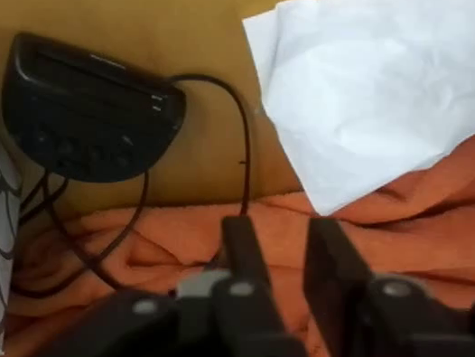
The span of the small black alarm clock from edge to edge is 9.3cm.
